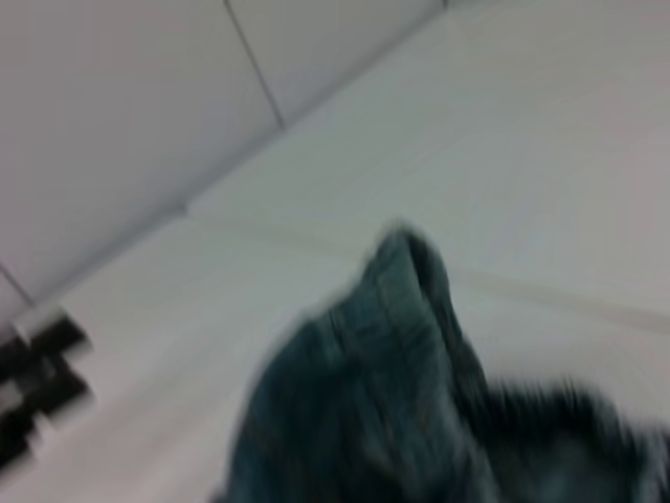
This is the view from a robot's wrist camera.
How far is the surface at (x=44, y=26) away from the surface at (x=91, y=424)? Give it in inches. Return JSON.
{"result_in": 16.2}
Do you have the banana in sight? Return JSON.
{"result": false}
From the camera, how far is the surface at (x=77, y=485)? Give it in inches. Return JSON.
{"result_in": 17.5}
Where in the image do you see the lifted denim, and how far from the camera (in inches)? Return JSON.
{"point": [398, 419], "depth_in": 10.4}
